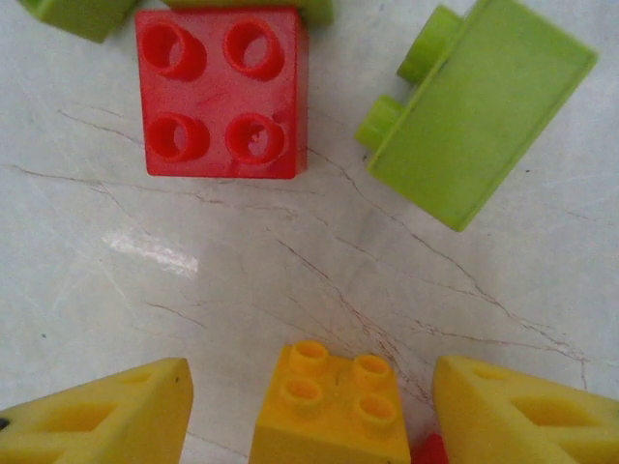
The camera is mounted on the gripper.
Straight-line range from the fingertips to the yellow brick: 0.008 m.
